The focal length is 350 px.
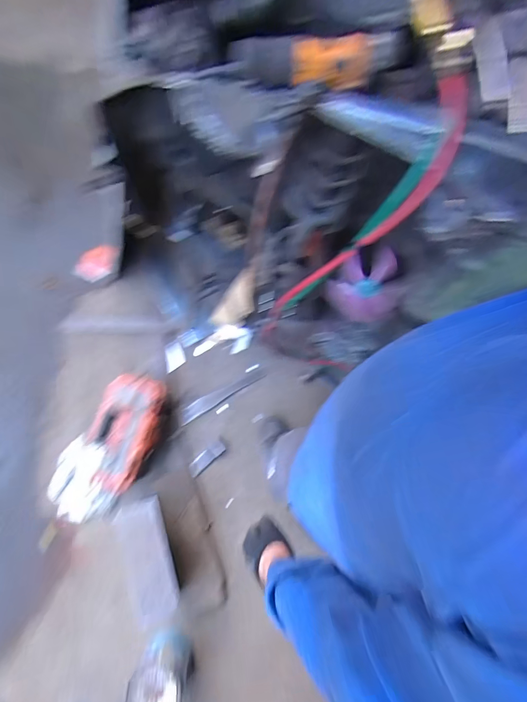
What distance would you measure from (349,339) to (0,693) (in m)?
1.827

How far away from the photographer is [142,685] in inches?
41.19

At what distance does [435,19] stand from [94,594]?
1.962 metres

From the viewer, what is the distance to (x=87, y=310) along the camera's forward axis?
5.118 feet

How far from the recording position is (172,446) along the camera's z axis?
55.00 inches

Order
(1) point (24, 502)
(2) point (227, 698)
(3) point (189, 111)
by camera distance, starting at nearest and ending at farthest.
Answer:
(3) point (189, 111) < (2) point (227, 698) < (1) point (24, 502)

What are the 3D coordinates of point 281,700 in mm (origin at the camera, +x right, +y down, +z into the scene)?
(61, 1209, 1198)

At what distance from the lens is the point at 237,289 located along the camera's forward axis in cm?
144.9

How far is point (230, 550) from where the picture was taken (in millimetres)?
1311

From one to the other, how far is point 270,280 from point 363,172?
16.39 inches

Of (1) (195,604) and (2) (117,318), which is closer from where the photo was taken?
(1) (195,604)

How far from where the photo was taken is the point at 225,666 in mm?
1189

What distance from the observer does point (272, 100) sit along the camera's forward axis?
2.074 feet

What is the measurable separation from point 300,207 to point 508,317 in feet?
2.577

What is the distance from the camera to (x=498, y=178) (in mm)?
623

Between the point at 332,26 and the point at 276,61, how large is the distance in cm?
37.1

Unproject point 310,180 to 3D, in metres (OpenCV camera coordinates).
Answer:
(0.121, -0.438, 0.889)

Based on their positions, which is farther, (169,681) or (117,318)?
(117,318)

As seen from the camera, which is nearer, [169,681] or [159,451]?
[169,681]

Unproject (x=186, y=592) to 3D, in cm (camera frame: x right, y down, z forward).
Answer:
(-27.0, 84.9, 121.3)

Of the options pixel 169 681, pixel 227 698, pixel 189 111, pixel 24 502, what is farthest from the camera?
pixel 24 502

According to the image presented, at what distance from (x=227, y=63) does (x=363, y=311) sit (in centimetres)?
118.6

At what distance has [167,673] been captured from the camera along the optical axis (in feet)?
3.387
